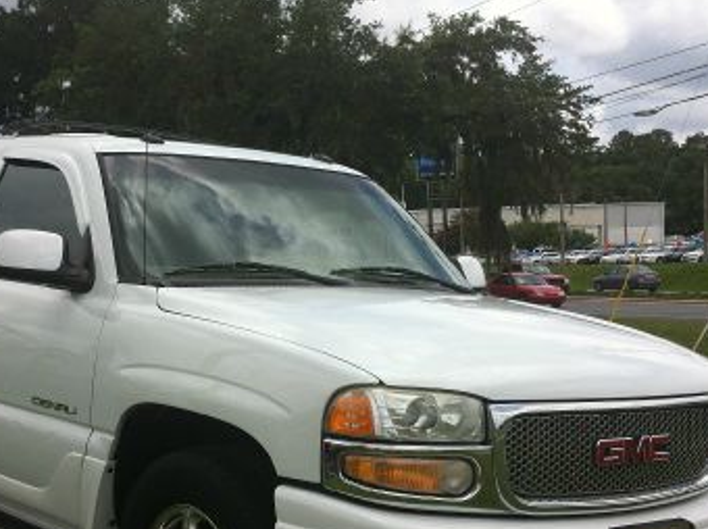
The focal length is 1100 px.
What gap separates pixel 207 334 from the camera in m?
3.35

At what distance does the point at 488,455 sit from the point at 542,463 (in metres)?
0.20

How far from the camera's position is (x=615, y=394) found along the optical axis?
10.7 feet

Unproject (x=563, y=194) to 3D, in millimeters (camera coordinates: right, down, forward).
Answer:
(9483, -3126, 51353)

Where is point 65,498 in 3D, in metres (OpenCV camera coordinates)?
(-1.01, 0.82, 3.75)

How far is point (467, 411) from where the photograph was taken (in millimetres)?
3007

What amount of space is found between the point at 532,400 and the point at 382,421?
0.45 metres

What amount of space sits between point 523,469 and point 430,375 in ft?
1.26

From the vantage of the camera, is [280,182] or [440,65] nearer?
[280,182]

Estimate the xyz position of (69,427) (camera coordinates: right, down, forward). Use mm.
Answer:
(-997, 571, 3765)

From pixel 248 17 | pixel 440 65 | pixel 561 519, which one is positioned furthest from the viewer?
pixel 440 65

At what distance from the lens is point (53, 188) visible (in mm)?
4286

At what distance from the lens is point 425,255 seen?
488 centimetres

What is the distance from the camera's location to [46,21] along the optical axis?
6087 cm

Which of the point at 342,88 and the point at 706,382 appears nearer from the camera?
the point at 706,382

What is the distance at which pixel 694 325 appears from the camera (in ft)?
92.4

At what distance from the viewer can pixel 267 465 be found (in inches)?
124

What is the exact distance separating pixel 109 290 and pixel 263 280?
21.9 inches

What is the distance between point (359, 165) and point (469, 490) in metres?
28.1

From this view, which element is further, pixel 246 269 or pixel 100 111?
pixel 100 111

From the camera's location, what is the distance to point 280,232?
4.30 m

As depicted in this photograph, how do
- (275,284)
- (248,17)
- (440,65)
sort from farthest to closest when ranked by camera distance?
(440,65) > (248,17) > (275,284)

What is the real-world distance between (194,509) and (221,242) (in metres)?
1.15
